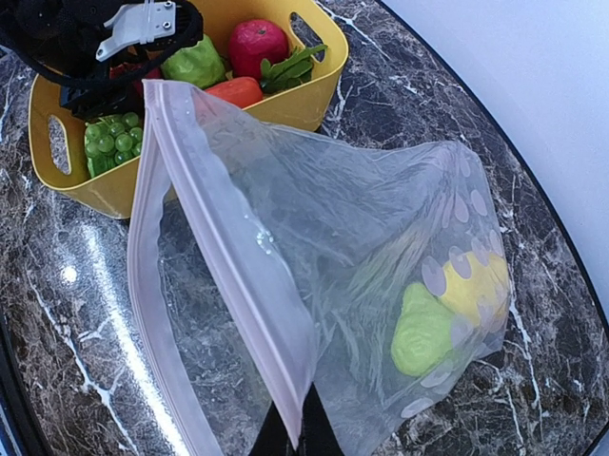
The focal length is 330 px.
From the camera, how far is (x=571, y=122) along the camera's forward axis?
0.296 m

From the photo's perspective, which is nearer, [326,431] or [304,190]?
[326,431]

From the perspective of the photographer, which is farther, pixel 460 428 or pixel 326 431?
pixel 460 428

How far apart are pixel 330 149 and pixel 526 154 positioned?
307 mm

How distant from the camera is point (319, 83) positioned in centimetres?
25.3

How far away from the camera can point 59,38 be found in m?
0.168

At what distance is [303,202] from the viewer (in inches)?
12.09

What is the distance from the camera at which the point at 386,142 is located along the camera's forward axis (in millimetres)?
370

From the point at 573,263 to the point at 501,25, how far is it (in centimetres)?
34.0

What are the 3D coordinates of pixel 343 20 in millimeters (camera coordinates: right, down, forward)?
(77, -329, 440)

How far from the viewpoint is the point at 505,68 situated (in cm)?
35.3

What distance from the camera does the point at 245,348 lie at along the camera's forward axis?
29.6 cm

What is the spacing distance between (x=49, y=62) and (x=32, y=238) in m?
0.232

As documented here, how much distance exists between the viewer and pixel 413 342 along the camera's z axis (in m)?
0.279

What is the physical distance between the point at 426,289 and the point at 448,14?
0.410 meters

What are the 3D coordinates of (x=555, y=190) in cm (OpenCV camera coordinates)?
(37.2, -5.4, 36.2)

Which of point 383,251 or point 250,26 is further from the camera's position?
point 250,26
